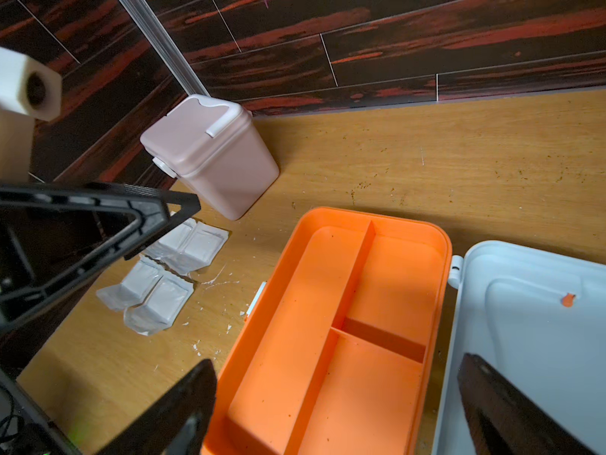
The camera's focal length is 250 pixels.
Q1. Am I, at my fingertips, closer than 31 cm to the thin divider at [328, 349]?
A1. yes

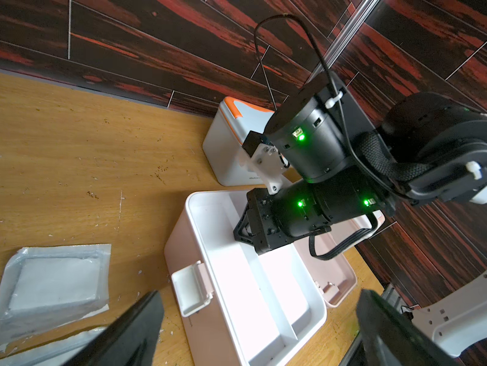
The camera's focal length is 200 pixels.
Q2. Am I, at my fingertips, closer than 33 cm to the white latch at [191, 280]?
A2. yes

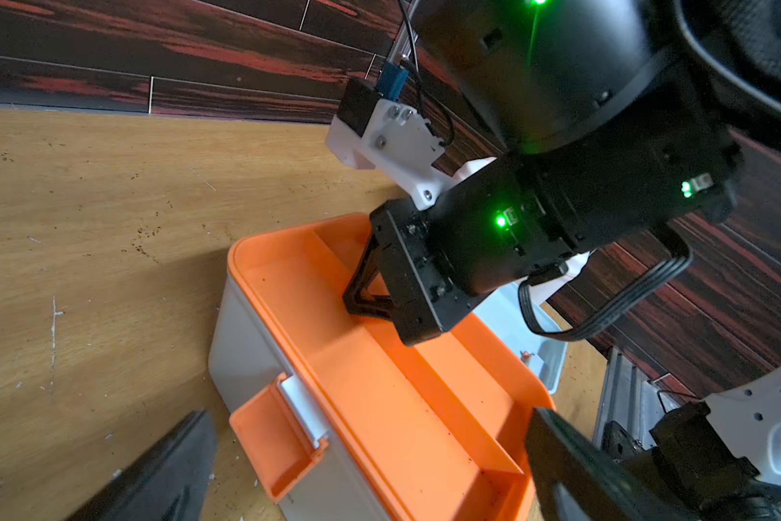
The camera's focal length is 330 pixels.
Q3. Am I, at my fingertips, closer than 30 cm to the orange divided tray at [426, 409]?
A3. yes

